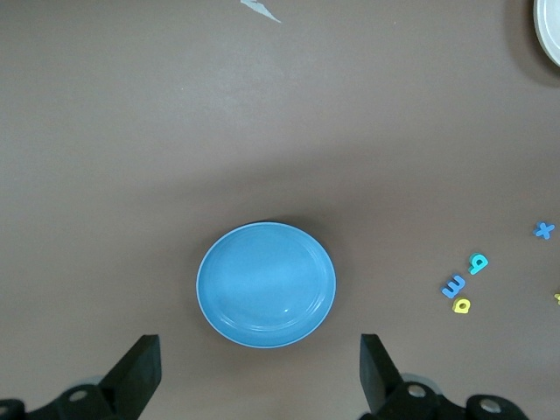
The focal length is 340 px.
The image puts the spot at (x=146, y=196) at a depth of 45.9 centimetres.
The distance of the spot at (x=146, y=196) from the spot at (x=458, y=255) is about 46.7 centimetres.
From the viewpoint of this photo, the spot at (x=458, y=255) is 51.8 centimetres away.
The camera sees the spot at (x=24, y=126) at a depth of 42.4 centimetres.
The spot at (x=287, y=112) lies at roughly 44.5 centimetres from the camera.
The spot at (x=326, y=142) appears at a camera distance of 45.9 centimetres.
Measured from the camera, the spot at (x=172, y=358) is 52.7 centimetres away.
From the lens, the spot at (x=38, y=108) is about 42.0 centimetres away.
